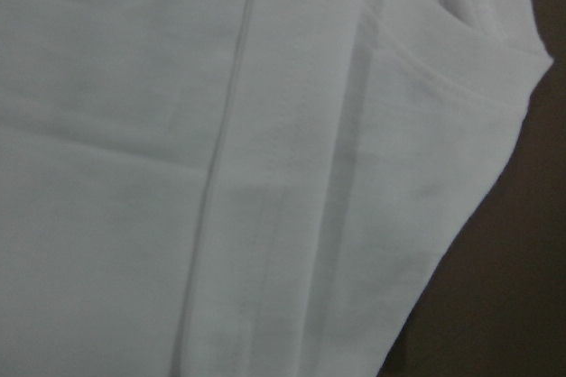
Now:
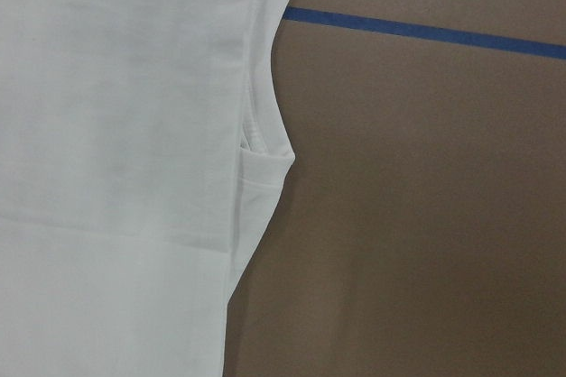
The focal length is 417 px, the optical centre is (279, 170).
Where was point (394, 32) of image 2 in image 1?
out of view
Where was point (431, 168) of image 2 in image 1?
out of view
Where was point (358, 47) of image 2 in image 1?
out of view
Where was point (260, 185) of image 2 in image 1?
[490, 107]
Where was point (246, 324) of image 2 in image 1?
[441, 350]
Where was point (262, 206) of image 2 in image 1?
[488, 145]
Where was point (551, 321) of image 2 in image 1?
out of view
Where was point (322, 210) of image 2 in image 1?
out of view
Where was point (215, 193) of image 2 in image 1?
[413, 113]
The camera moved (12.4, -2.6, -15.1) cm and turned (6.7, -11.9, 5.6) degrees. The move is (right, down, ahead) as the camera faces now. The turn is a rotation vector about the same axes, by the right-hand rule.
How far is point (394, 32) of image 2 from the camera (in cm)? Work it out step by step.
Same point in image 1: out of view, so can't triangulate
Depth by eye ≈ 30.5 cm
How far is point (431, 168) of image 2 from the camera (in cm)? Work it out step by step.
Same point in image 1: out of view, so can't triangulate
Depth by eye ≈ 29.6 cm
